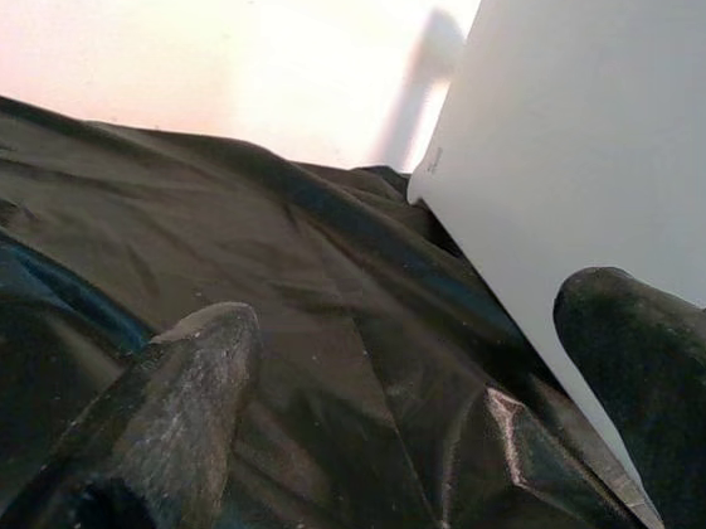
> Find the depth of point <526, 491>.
Approx. 192 mm
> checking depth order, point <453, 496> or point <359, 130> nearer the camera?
Point <453, 496>
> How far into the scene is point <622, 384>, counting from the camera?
Approx. 82 mm
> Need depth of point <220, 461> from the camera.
Approx. 82 mm
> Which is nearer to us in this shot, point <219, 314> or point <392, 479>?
Point <219, 314>
